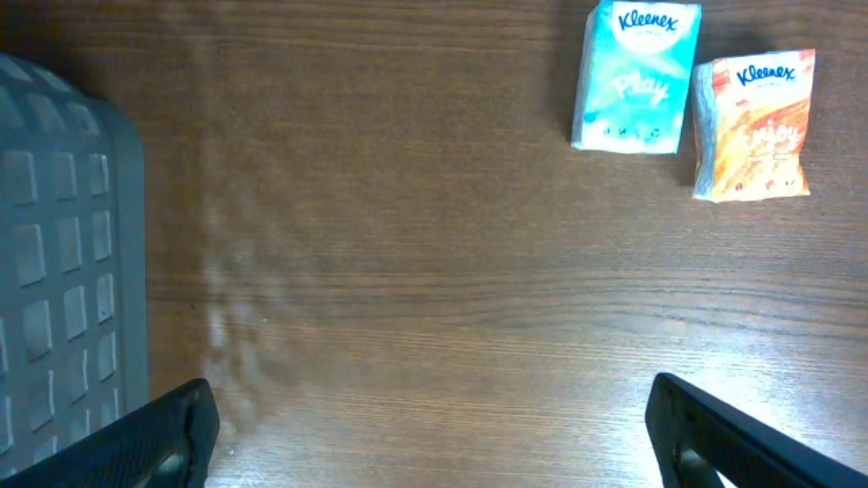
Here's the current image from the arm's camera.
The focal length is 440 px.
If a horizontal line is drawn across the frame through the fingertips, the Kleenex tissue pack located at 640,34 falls above it.
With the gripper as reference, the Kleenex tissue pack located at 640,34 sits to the right.
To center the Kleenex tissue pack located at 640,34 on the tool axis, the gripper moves 10.6 cm to the right and 7.1 cm up.
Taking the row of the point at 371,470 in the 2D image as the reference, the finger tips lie above it.
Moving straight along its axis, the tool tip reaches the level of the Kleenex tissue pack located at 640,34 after 18.0 cm.
